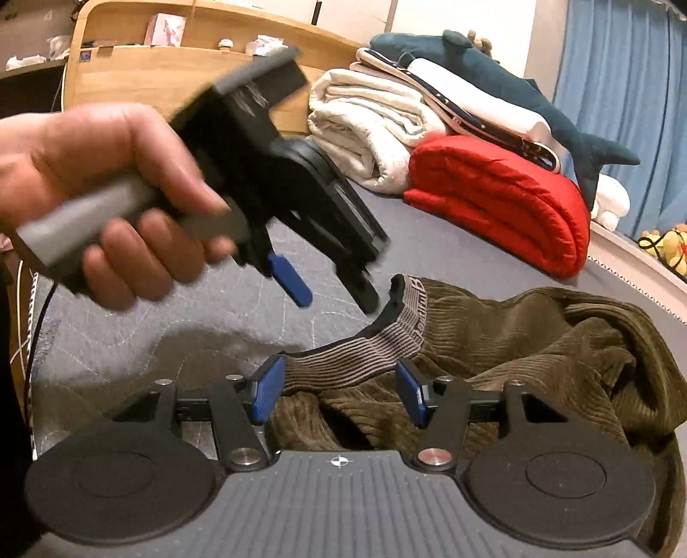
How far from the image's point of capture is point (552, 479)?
43 mm

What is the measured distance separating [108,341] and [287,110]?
49.06 inches

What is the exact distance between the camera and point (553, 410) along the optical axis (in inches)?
2.71

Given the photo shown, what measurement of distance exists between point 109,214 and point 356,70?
134.0 cm

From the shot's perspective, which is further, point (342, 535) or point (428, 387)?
point (428, 387)

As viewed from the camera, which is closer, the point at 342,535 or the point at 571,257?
the point at 342,535

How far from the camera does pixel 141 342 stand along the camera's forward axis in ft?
0.953

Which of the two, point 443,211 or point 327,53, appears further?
point 327,53

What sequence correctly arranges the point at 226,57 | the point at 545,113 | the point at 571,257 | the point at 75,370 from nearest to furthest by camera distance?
the point at 75,370 < the point at 571,257 < the point at 545,113 < the point at 226,57

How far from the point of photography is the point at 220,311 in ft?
1.203

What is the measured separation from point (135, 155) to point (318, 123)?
1.273 meters

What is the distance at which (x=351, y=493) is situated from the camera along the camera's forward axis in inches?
1.87

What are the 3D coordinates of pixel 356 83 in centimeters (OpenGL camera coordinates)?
(5.6, 82.5, -111.3)

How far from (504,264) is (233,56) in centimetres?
120.8

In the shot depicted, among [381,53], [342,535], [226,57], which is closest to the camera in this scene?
[342,535]

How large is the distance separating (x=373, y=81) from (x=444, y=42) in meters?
0.365

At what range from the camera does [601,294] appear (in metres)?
0.714

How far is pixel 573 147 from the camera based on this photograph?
733mm

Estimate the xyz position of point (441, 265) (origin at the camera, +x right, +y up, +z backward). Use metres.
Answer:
(0.196, 0.042, -0.620)

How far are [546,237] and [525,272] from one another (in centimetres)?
11.8

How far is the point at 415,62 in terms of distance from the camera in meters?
1.012

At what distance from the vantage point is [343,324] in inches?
15.53

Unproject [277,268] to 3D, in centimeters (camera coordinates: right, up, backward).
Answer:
(-5.9, 1.6, -28.7)
